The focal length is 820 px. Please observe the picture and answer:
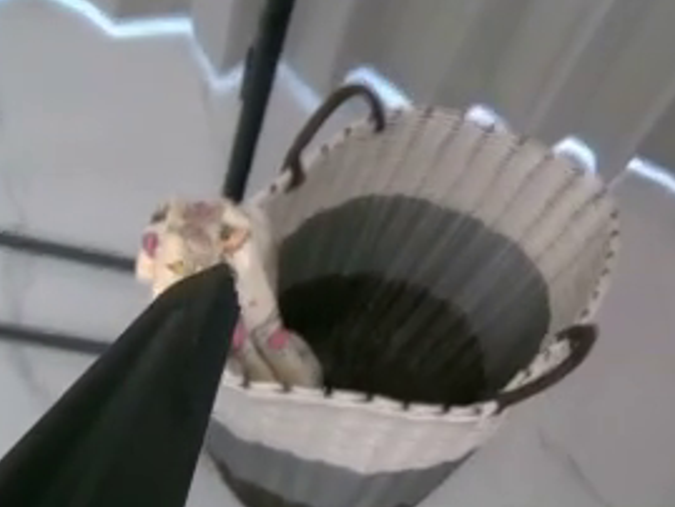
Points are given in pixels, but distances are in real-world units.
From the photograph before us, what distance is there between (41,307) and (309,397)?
606 mm

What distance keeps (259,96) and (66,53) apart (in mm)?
712

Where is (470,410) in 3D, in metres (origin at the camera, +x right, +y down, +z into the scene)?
(0.118, 0.138, 0.702)

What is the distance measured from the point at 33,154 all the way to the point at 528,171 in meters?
0.752

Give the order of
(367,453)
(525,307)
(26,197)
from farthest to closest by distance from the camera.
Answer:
(26,197)
(525,307)
(367,453)

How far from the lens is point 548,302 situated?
1012mm

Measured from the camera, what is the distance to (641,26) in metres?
1.403

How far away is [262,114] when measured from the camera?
0.855 metres

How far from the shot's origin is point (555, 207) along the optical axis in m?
0.989

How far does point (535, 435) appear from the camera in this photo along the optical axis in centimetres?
123.8

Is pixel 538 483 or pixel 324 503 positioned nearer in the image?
pixel 324 503

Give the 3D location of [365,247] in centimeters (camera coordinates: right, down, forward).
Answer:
(4.1, -0.8, 107.2)

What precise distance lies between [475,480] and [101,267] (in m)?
0.616

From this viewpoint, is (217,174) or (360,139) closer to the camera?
(360,139)

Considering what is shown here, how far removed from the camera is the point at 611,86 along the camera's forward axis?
1.522 metres

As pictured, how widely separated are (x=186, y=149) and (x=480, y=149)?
0.593m

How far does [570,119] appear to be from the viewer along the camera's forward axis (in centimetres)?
159.4

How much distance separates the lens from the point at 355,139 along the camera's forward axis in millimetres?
851

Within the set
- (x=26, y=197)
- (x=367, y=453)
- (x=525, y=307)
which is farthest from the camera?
(x=26, y=197)

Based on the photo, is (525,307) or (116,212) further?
(116,212)

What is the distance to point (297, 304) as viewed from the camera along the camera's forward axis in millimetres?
1094

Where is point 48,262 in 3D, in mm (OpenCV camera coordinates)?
(-389, 14, 1202)

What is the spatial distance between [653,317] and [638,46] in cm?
50.0
